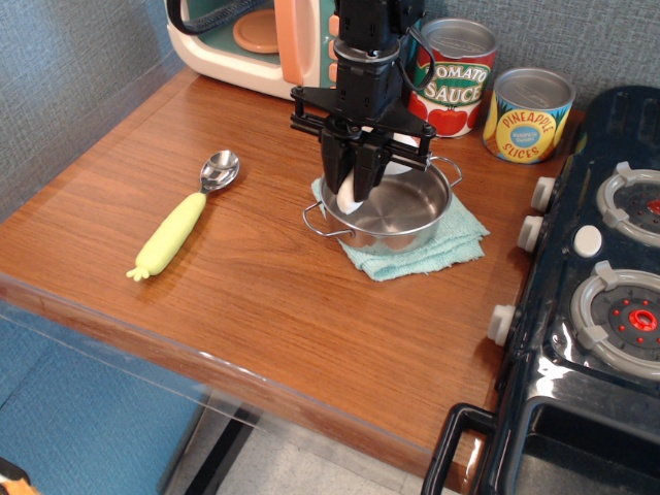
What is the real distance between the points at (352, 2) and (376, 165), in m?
0.105
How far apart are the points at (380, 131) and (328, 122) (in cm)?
3.7
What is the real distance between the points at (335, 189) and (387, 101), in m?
0.074
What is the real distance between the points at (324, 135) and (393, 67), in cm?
6.3
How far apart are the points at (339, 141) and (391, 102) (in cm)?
4.3
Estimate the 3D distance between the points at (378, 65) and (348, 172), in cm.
10.2
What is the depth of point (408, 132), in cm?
39.5
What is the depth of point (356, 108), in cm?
39.8
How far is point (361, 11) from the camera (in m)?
0.357
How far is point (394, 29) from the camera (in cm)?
36.6
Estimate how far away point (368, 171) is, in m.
0.420
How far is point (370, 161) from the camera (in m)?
0.414
